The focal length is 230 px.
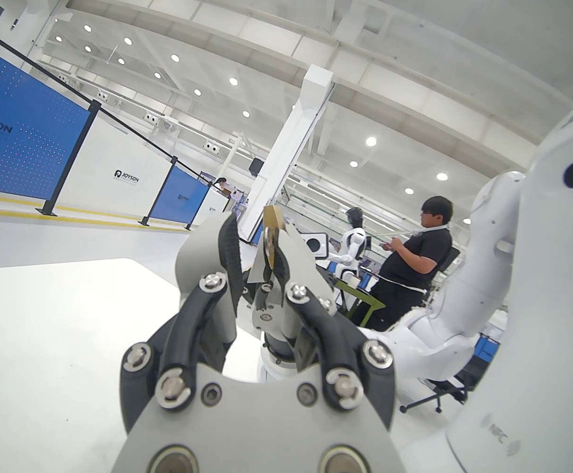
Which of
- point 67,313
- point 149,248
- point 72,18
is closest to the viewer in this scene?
point 67,313

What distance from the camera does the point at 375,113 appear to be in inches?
164.07

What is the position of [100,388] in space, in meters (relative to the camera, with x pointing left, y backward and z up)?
(0.255, -0.271, -0.211)

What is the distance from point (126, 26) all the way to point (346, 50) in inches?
197.50

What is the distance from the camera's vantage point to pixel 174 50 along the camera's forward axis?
470.2 cm

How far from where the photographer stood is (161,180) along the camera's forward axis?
3.207m

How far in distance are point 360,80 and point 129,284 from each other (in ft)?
13.820

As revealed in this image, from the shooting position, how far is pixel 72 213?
2124 mm

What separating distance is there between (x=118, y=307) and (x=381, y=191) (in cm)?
677.1

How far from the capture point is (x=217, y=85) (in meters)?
5.207

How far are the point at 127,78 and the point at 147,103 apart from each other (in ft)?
3.011

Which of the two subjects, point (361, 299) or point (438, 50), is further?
point (438, 50)

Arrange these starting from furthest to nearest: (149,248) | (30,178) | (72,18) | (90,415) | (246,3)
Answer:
(72,18), (246,3), (149,248), (30,178), (90,415)

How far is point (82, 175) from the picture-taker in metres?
2.057

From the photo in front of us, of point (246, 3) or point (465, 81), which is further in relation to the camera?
point (246, 3)

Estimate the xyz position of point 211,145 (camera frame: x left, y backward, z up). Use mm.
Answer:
(2110, -6149, 2575)

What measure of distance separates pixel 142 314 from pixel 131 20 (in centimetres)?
702.3

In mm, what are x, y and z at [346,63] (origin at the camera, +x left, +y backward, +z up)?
(-941, -3499, 2709)

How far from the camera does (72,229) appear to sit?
1.844m

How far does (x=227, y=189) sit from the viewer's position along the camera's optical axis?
18.818 feet

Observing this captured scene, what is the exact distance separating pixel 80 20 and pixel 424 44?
796.6 centimetres

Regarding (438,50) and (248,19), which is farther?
(248,19)

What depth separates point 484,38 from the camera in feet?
8.144
